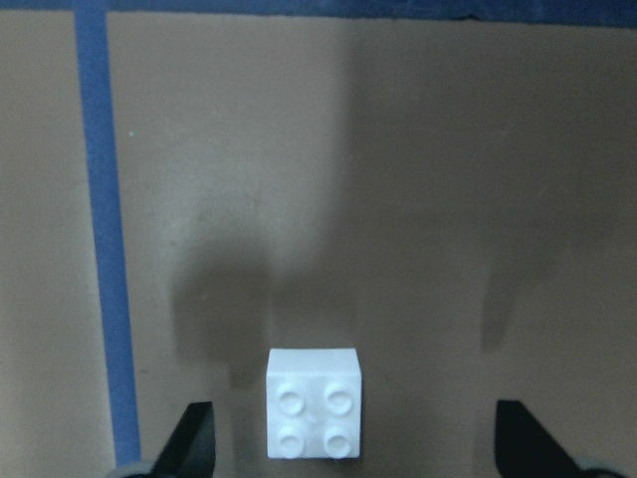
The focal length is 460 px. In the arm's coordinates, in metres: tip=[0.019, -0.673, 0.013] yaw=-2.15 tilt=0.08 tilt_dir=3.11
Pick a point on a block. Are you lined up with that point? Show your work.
Block: pixel (314, 416)
Spot straight below the gripper: (356, 406)
Offset right in the picture ≈ -0.015 m
Offset up in the picture ≈ -0.004 m
Picture right, in the arm's axes = (cos(yaw), sin(yaw)) = (cos(-2.15), sin(-2.15)) = (-0.547, -0.837)
Picture up, in the arm's axes = (-sin(yaw), cos(yaw)) = (0.837, -0.547)
Move = offset right * picture right + offset up * picture up = -0.015 * (-0.547, -0.837) + (-0.004) * (0.837, -0.547) = (0.005, 0.015) m
New position = tip + move = (0.019, -0.673) + (0.005, 0.015) = (0.024, -0.658) m
Distance to move = sqrt(0.005^2 + 0.015^2) = 0.016 m
Lined up (within 0.02 m)? 0.016 < 0.02, so yes
